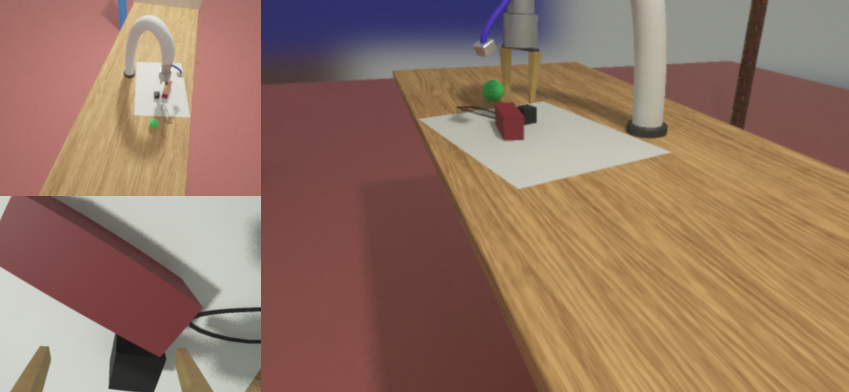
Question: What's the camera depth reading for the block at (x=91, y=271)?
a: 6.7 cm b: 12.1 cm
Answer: b

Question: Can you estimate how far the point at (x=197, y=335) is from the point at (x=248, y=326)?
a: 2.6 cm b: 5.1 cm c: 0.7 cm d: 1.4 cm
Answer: b

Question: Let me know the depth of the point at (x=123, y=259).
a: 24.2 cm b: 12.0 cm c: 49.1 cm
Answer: b

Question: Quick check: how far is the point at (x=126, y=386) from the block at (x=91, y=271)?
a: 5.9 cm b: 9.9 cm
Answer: b

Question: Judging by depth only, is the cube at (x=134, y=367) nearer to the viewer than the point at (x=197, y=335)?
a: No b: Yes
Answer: b

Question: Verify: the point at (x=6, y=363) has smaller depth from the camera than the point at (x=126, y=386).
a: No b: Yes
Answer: a

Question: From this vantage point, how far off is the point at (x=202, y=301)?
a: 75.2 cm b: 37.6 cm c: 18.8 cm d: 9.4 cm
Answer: c

